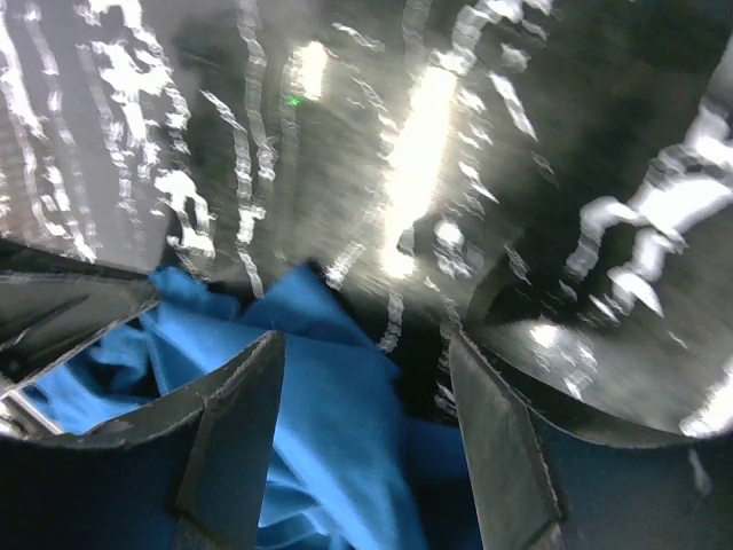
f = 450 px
Looking at the surface at (567, 22) and the surface at (471, 270), the camera sits closer to the surface at (567, 22).
The scene depth at the surface at (0, 160) is 298 millimetres.
The camera sees the surface at (586, 218) at a depth of 125 millimetres.
Along the camera's viewing axis, the surface at (550, 120) is 119 millimetres out.
Relative to the camera, the surface at (710, 370) sits at a depth of 126 millimetres.
In this image, the depth of the surface at (556, 140) is roughly 120 millimetres.
